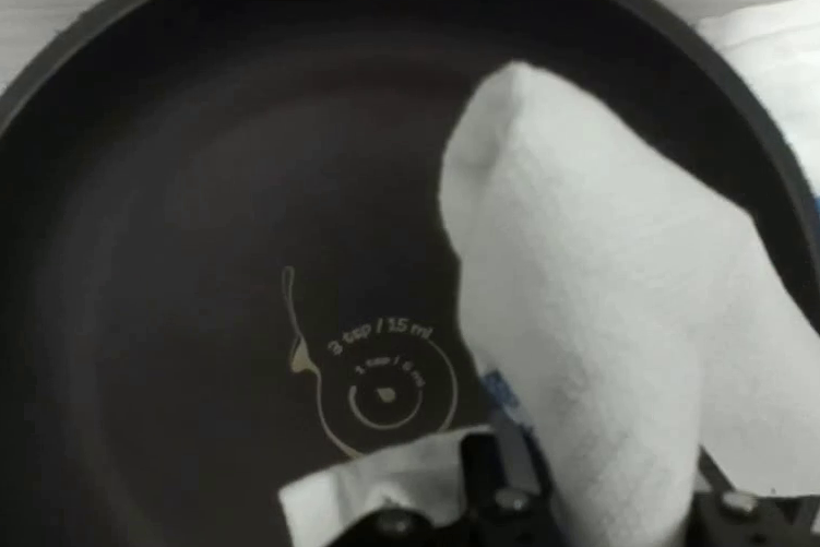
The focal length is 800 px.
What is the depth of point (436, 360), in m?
0.31
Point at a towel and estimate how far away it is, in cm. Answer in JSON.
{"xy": [590, 278], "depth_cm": 12.9}
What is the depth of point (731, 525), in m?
0.12
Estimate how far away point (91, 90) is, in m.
0.26
